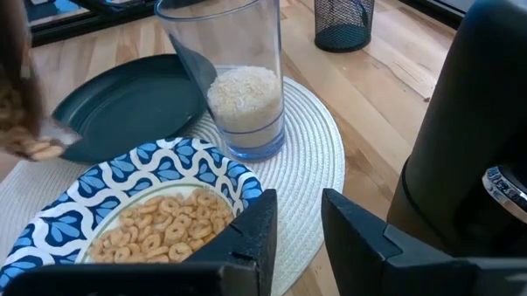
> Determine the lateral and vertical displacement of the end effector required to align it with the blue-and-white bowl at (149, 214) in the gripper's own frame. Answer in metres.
left: 0.121 m; down: 0.072 m
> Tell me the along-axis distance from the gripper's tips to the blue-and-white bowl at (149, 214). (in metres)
approx. 0.110 m
